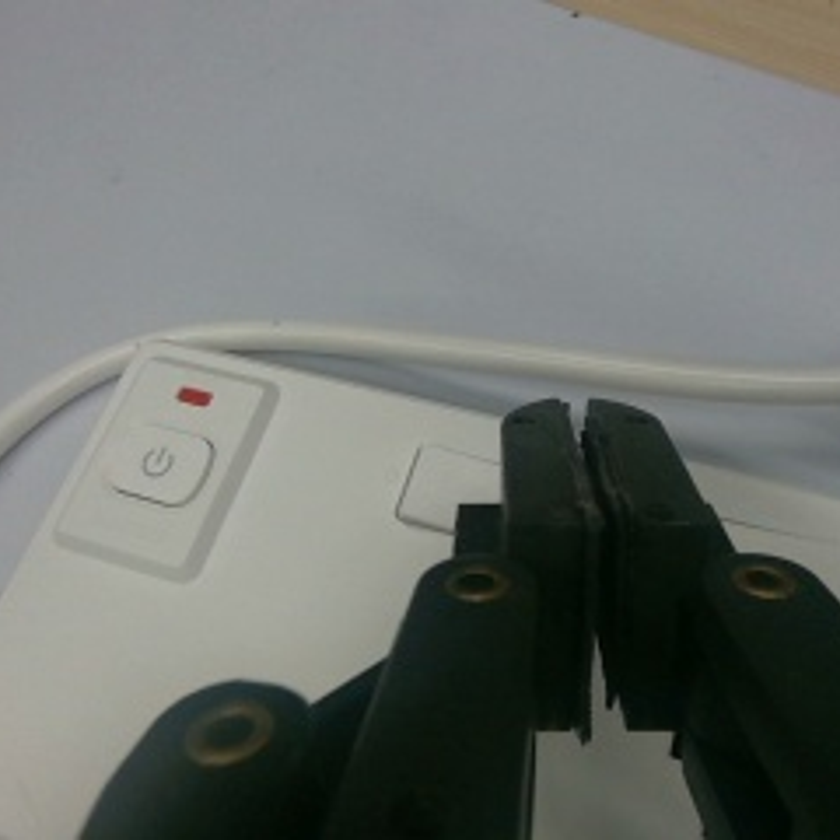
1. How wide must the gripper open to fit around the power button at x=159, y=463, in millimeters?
approximately 13 mm
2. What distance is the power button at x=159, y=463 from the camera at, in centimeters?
approximately 13.5 cm
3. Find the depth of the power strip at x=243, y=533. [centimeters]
approximately 12.9 cm
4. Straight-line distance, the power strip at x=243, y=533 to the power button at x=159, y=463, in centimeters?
approximately 2.1 cm
